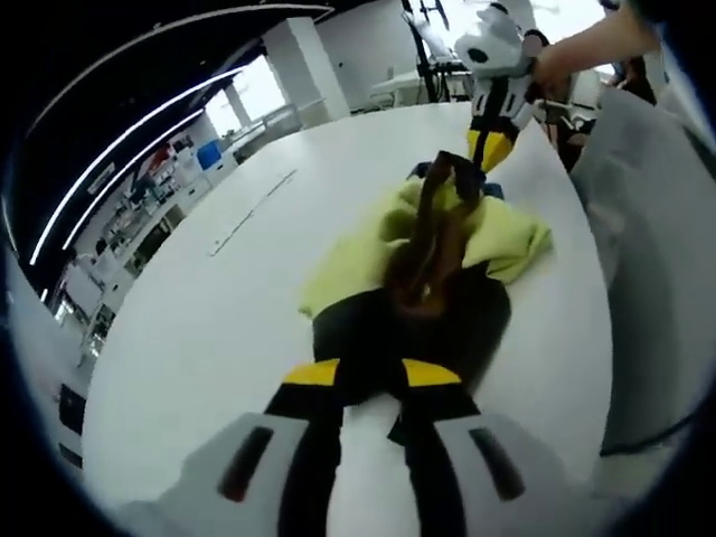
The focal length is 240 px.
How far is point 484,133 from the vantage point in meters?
0.214

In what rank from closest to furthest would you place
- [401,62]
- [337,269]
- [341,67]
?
[337,269]
[401,62]
[341,67]

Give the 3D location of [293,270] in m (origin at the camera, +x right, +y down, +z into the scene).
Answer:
(-0.092, 0.009, 0.278)

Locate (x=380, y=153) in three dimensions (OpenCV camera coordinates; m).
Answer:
(0.024, -0.219, 0.440)

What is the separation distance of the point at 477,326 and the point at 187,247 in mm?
670

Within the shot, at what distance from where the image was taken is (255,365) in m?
0.200

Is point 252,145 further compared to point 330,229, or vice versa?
point 252,145

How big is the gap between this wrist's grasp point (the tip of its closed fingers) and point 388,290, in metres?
0.045

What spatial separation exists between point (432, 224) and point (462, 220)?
1.12 inches

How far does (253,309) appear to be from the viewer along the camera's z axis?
0.255 m

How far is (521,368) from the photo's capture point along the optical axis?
12.9 cm

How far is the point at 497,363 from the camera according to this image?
0.139 metres

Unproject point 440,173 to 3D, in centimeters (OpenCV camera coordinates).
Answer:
(6.2, -7.8, 19.0)

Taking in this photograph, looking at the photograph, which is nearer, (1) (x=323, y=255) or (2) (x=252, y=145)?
(1) (x=323, y=255)

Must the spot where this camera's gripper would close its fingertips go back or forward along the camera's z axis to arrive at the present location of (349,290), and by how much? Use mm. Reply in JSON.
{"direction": "forward", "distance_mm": 30}

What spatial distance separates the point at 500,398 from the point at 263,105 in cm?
647.8

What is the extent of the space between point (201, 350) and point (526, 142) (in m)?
0.619

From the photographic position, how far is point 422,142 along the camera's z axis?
42.4cm

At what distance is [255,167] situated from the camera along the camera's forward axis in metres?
0.773

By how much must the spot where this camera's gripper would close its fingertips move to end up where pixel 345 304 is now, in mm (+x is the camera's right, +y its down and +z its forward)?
(-13, -24, 23)

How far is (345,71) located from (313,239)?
216.34 inches

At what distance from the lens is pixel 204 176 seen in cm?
180.7

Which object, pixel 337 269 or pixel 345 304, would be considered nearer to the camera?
pixel 345 304

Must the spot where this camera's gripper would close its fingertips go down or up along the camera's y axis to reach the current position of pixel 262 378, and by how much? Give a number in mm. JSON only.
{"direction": "down", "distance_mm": 60}

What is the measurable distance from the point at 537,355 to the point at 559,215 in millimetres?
170

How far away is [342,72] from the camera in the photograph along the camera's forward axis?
12.810ft

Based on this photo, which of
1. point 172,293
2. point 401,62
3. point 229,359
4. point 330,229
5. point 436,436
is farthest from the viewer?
point 401,62
